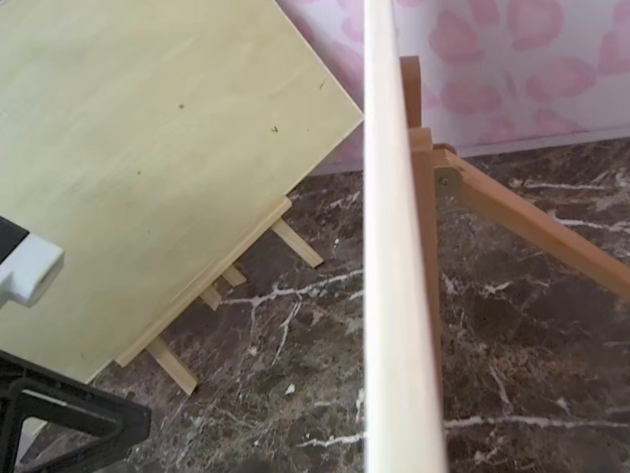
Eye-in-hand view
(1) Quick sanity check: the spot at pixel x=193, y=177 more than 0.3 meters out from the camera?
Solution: yes
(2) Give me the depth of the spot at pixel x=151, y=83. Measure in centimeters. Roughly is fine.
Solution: 56 centimeters
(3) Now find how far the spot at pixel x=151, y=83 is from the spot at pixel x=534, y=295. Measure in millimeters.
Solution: 424 millimeters
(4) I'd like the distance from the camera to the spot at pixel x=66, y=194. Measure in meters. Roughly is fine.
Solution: 0.55 meters
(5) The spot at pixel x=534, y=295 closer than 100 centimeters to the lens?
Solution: yes
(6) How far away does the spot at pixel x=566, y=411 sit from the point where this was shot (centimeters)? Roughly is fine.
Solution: 35 centimeters
